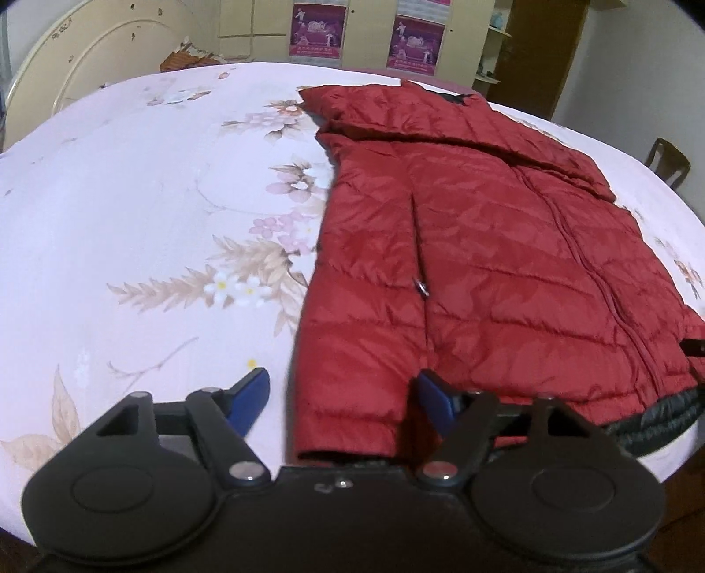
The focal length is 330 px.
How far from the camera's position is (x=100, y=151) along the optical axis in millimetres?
284

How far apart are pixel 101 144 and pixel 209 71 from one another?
371 millimetres

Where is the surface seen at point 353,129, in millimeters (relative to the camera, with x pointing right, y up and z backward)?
(7, 178, -315)

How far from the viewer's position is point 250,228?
0.22 metres

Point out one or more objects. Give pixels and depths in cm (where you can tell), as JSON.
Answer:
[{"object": "folded-in sleeve", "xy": [352, 397], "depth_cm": 13.5}, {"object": "cream headboard", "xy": [87, 56]}, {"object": "red puffer jacket", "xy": [484, 246], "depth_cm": 21.0}]

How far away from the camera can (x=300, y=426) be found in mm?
124

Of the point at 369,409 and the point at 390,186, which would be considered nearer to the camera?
the point at 369,409

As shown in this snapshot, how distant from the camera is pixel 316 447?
11.5 centimetres

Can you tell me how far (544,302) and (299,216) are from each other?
0.18 meters

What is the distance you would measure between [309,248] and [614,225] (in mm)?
362

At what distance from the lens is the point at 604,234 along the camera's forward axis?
26.4 centimetres

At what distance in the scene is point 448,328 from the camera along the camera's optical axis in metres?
0.17

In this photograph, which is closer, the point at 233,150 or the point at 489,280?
the point at 489,280

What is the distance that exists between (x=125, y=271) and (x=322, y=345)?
0.14 meters

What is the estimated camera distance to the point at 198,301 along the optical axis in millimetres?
172

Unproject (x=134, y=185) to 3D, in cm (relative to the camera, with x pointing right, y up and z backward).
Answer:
(-19.2, 10.3, -24.0)

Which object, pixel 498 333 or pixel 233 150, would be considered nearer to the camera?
pixel 498 333

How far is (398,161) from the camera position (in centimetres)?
28.0
